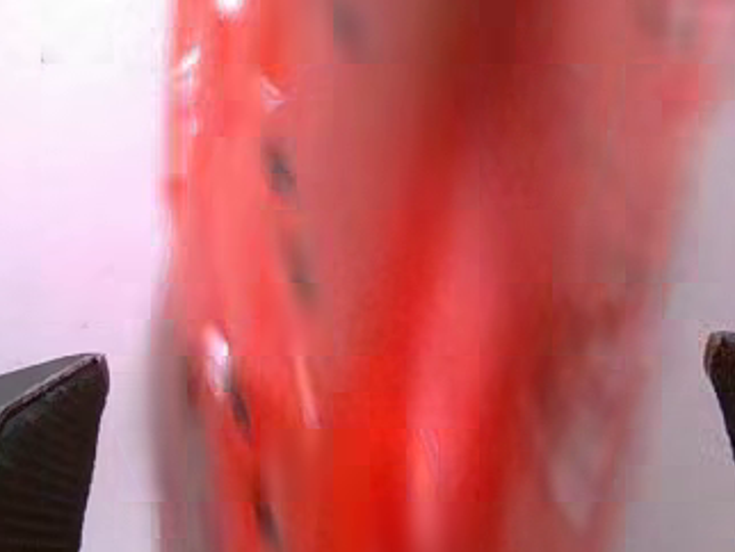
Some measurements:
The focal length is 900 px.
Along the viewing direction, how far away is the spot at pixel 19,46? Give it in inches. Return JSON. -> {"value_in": 4.9}
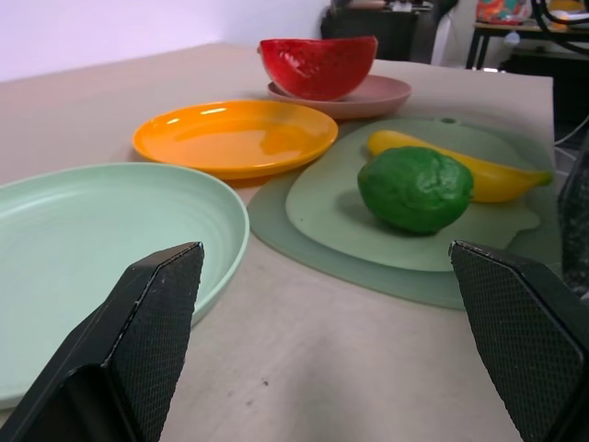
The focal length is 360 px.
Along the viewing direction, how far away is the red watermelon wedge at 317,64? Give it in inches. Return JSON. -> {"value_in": 18.4}
